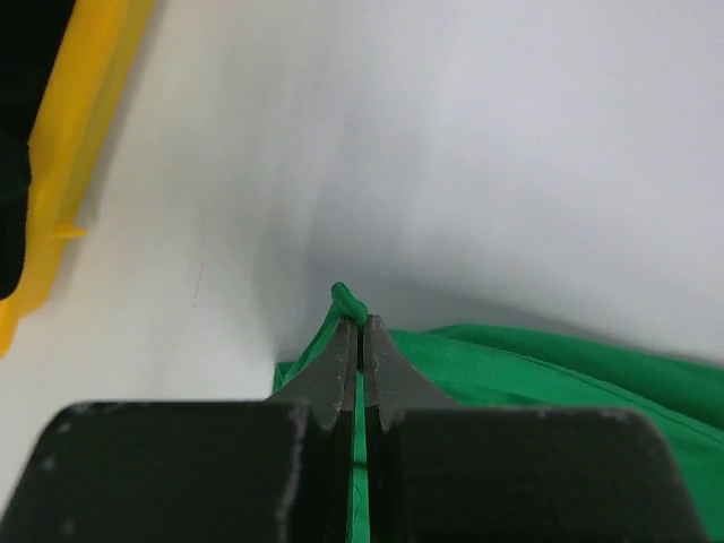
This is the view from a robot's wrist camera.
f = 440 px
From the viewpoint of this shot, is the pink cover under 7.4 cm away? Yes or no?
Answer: not visible
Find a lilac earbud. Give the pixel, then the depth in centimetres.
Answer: not in the image
